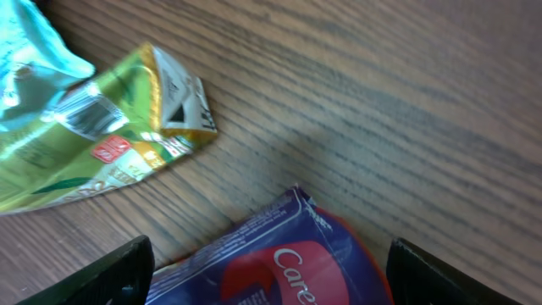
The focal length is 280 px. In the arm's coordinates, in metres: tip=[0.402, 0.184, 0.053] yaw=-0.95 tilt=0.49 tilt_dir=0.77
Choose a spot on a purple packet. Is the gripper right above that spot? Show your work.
Purple packet: pixel (290, 258)
Going straight down, the gripper lands at: (269, 246)
Error right in the image: about 0.008 m
Error up in the image: about -0.004 m
Image right, in the arm's axes = (cos(yaw), sin(yaw)) = (cos(-0.95), sin(-0.95)) = (0.582, -0.813)
Image up, in the arm's axes = (-sin(yaw), cos(yaw)) = (0.813, 0.582)
Move = error right * image right + error up * image up = 0.008 * (0.582, -0.813) + (-0.004) * (0.813, 0.582) = (0.001, -0.009) m
New position = tip + move = (0.402, 0.184) + (0.001, -0.009) = (0.403, 0.175) m
Distance to move = sqrt(0.001^2 + (-0.009)^2) = 0.009 m
Lined up (within 0.02 m)? 0.009 < 0.02, so yes
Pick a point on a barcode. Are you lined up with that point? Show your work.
Barcode: pixel (87, 113)
Going straight down, the gripper lands at: (269, 246)
Error right in the image: about -0.074 m
Error up in the image: about 0.050 m
Image right, in the arm's axes = (cos(yaw), sin(yaw)) = (cos(-0.95), sin(-0.95)) = (0.582, -0.813)
Image up, in the arm's axes = (-sin(yaw), cos(yaw)) = (0.813, 0.582)
Move = error right * image right + error up * image up = -0.074 * (0.582, -0.813) + 0.050 * (0.813, 0.582) = (-0.002, 0.089) m
New position = tip + move = (0.402, 0.184) + (-0.002, 0.089) = (0.400, 0.273) m
Distance to move = sqrt((-0.002)^2 + 0.089^2) = 0.089 m
Lined up (within 0.02 m)? 0.089 >= 0.02, so no
